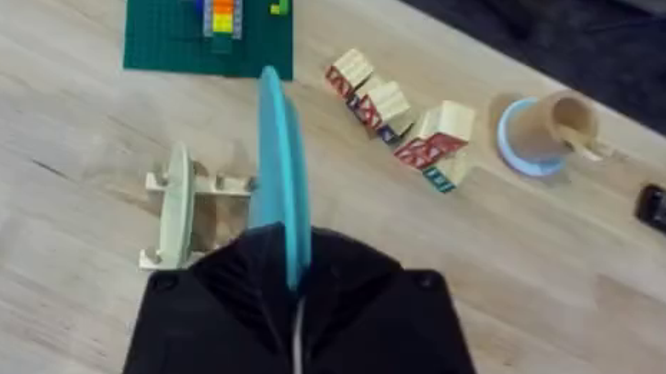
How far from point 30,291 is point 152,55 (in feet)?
0.775

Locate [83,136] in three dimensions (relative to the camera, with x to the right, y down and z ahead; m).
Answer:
(-0.222, -0.045, 0.452)

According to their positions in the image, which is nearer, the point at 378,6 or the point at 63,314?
the point at 63,314

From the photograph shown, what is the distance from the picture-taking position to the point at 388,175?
51.9 cm

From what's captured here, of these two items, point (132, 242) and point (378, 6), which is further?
point (378, 6)

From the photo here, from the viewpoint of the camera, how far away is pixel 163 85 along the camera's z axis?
1.581 feet

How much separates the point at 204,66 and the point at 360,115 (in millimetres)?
156

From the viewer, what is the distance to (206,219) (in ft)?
1.523

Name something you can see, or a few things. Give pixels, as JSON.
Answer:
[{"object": "teal plate", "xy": [274, 152]}, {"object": "small wooden dish rack", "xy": [202, 217]}, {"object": "pale cream plate", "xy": [175, 208]}]

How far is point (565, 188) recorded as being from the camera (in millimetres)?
567

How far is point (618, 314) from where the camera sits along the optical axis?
549 millimetres

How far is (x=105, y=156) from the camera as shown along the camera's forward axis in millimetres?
454

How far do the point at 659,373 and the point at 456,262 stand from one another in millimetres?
238

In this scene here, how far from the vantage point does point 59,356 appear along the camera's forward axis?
41.0cm

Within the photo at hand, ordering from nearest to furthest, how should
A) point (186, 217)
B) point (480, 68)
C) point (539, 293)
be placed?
point (186, 217) < point (539, 293) < point (480, 68)

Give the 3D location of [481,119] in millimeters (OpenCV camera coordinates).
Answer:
(153, -70, 560)

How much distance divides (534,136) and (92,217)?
41.0 cm

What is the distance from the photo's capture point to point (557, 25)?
1.832 metres
